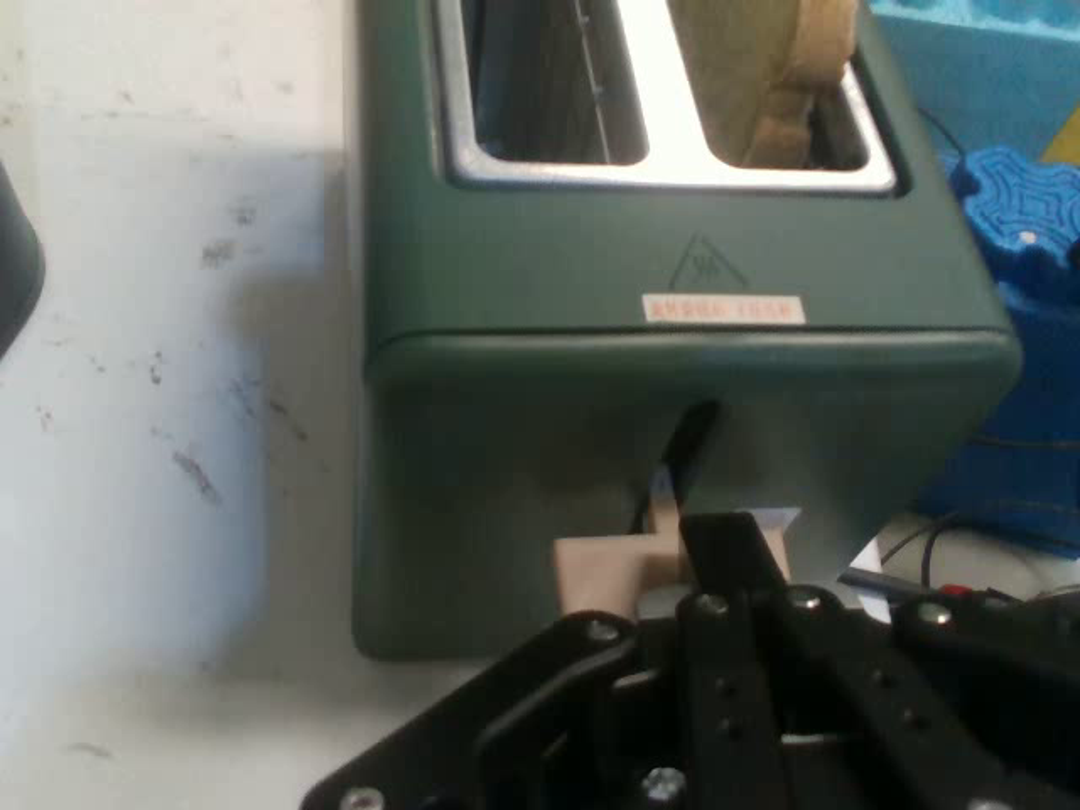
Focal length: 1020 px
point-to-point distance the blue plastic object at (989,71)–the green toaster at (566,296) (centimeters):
96.1
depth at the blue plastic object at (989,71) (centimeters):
99.0
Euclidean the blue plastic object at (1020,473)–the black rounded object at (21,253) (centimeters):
79.3
